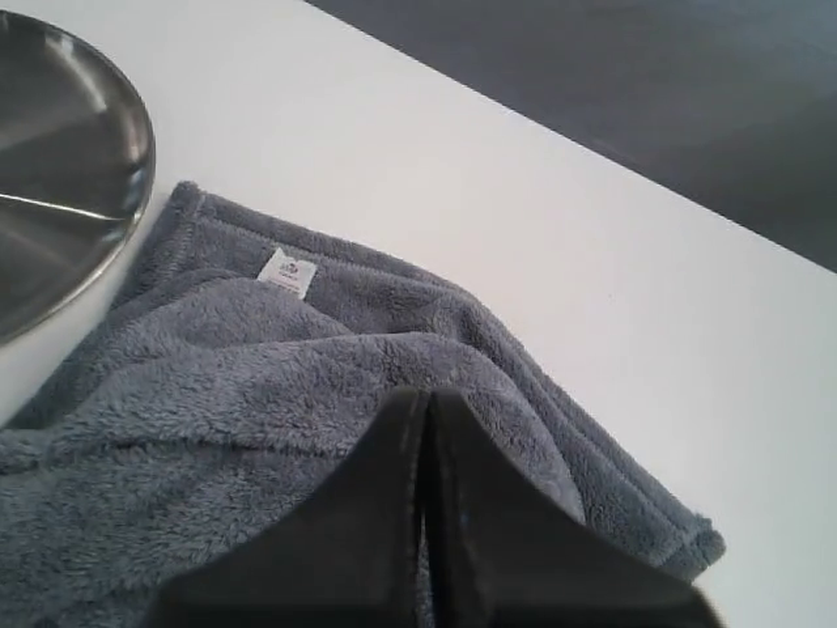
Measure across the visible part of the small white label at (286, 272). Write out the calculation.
True size ≈ 2.8 cm
Opposite edges: (266, 263), (310, 283)
Apparent size = √((310 − 266)² + (283 − 263)²) = 48 px
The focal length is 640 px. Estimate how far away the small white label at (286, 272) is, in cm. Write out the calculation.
Distance = focal length × true size ÷ apparent size = 640 × 2.8 ÷ 48 = 37.3 cm
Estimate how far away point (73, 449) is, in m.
0.220
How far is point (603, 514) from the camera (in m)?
0.351
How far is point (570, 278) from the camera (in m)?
0.435
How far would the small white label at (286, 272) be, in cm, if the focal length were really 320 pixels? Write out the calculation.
Distance = focal length × true size ÷ apparent size = 320 × 2.8 ÷ 48 = 18.7 cm
